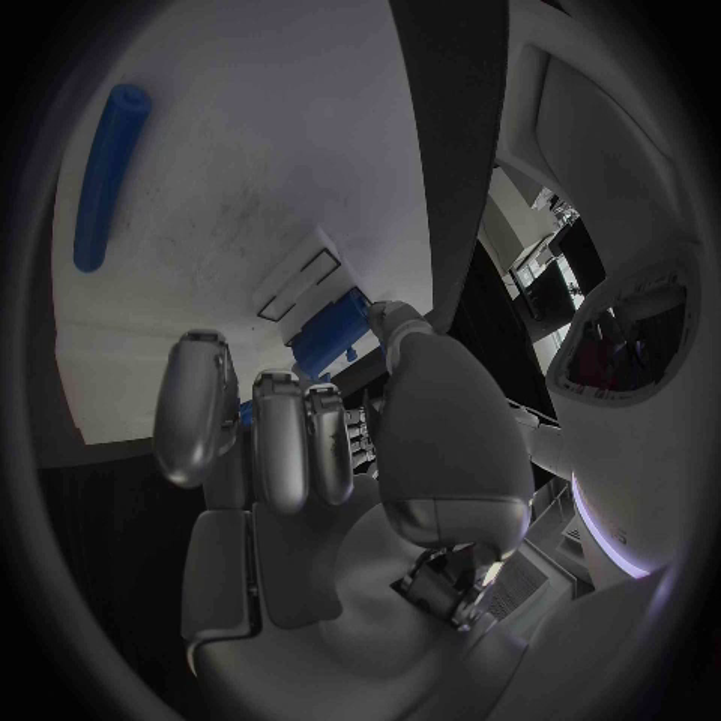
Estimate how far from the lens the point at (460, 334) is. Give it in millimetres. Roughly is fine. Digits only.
1288

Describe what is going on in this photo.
A metallic robot hand is held over the edge of a pale tabletop, with a blue cylindrical object near its thumb. Another long blue cylinder lies farther away on the table. The view is dim and rounded like a fisheye lens, with parts of the robot's body and a cluttered room to the right.

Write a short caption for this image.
A robot hand reaches toward a blue cylindrical object on a pale table.

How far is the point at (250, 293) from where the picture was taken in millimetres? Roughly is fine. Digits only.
114

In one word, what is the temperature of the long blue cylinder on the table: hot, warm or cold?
Unknown

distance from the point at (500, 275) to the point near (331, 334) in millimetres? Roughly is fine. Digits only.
1575

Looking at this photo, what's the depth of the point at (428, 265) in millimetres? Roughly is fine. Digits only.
194

